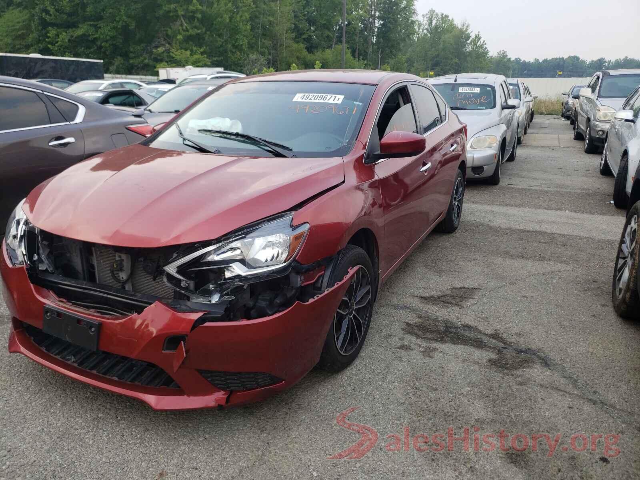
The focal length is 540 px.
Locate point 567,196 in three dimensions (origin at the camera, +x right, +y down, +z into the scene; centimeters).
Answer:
(369, -65, 812)

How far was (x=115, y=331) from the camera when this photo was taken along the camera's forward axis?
2303mm

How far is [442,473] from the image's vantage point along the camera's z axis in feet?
7.58

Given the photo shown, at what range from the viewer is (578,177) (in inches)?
379

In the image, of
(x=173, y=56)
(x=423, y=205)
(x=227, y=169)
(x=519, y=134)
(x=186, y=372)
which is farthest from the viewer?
(x=173, y=56)

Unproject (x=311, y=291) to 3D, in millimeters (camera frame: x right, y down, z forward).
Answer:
(-39, 245, 2578)

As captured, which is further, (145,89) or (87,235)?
(145,89)

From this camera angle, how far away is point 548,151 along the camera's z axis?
43.9ft

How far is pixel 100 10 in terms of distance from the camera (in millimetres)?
53250

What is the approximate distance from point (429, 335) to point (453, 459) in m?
1.23

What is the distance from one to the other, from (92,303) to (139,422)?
0.62m

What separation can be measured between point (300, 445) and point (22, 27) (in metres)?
62.9

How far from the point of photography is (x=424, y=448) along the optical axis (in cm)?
247

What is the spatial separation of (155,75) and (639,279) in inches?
2209

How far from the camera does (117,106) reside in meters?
11.2

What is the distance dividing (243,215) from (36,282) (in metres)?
1.07

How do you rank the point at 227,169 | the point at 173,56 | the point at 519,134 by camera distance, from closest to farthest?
the point at 227,169, the point at 519,134, the point at 173,56

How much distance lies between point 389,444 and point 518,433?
63 centimetres

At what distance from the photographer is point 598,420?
2.68m

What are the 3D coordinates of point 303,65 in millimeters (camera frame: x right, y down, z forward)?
(-2282, -23495, 73125)

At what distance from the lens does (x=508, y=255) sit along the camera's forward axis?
5.30 metres

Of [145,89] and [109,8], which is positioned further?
[109,8]

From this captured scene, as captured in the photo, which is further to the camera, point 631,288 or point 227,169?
point 631,288
